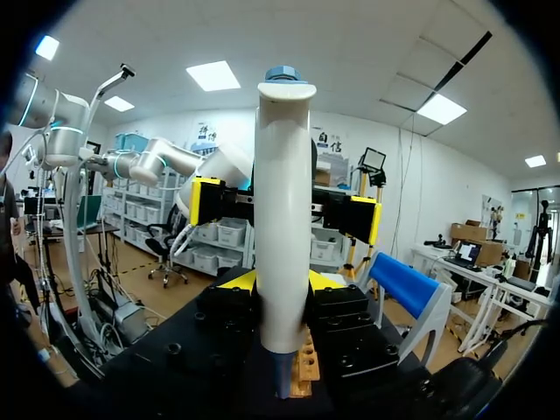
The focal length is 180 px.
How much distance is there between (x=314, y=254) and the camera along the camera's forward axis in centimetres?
204.3

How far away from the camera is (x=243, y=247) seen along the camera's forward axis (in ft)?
7.077

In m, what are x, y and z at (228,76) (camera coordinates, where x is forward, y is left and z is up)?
(1.863, 0.698, 1.631)

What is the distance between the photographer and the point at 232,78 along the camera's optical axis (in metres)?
1.902

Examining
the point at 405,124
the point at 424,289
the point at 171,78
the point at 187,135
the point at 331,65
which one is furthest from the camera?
the point at 187,135

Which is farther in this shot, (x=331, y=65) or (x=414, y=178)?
(x=414, y=178)

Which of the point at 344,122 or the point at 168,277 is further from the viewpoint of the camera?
the point at 344,122

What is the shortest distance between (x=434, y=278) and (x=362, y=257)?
139.6cm

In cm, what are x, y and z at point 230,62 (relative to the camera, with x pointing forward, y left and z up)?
(160.9, 61.6, 165.0)

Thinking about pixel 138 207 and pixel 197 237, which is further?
pixel 138 207

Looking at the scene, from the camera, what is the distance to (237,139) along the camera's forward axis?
2711mm

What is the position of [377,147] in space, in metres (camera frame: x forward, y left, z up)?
(2.473, -1.438, 0.877)

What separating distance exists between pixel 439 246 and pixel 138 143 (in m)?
5.141

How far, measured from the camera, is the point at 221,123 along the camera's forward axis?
9.071 feet

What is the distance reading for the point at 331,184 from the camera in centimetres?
252.0

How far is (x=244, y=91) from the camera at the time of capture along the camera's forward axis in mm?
2259

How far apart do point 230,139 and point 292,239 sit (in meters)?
2.974

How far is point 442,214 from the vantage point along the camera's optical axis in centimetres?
231.4

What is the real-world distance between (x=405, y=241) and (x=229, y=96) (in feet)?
11.542

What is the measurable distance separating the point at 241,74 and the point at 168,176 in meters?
1.740

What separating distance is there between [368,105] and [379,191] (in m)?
1.220

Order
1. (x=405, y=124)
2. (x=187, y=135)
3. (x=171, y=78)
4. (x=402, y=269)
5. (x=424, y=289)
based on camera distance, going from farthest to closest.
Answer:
(x=187, y=135)
(x=405, y=124)
(x=171, y=78)
(x=402, y=269)
(x=424, y=289)

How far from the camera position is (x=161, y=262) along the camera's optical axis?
217.4 centimetres
